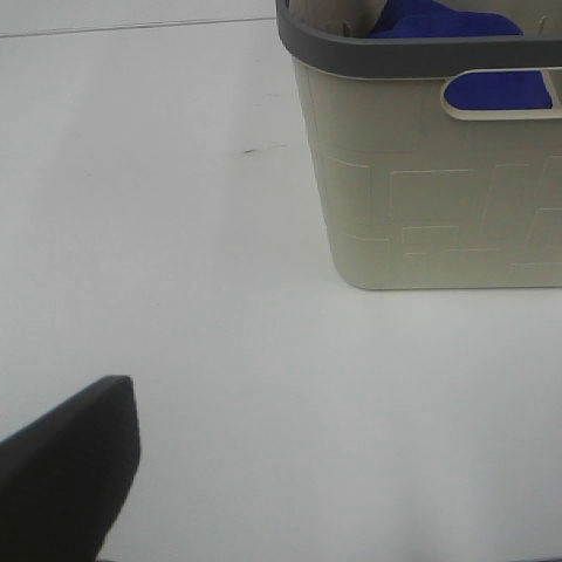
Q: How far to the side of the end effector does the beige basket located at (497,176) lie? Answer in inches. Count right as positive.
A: +3.3
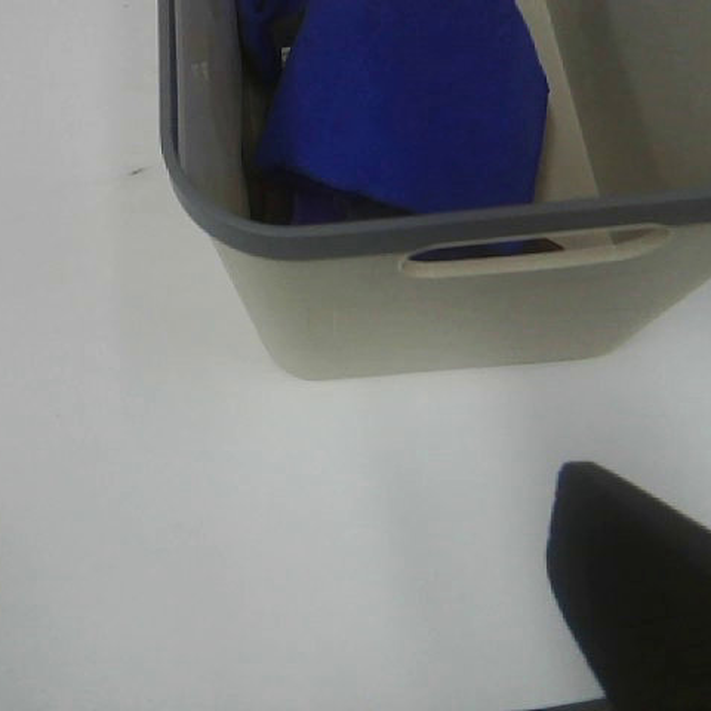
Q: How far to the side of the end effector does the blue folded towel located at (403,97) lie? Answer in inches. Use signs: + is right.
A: +3.4
